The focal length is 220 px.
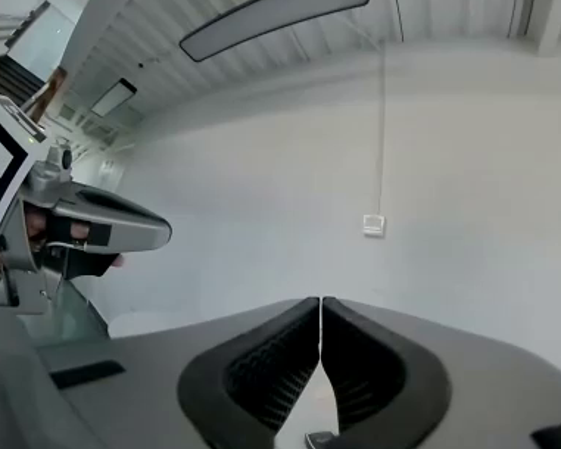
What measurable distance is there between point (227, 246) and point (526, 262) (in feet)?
4.680

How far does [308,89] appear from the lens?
51.52 inches

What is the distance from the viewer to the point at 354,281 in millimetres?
884

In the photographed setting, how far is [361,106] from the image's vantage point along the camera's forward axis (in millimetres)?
1057

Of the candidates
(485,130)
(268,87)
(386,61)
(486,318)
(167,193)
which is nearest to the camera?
(486,318)

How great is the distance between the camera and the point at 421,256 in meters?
0.756

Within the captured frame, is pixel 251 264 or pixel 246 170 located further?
pixel 246 170

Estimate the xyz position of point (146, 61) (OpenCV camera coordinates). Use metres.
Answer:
(-1.451, -1.586, 1.812)

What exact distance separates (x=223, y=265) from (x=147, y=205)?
122.0cm

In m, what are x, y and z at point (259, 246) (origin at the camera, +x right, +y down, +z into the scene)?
(-0.109, 0.116, 1.187)

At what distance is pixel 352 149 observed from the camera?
1.025 m

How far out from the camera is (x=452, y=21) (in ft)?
2.439

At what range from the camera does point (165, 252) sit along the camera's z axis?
1.648 m

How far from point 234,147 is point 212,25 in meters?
0.789

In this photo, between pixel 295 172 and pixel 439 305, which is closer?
pixel 439 305

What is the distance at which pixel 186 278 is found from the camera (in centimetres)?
144.2

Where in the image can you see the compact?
[323, 442]

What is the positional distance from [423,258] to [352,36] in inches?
57.33
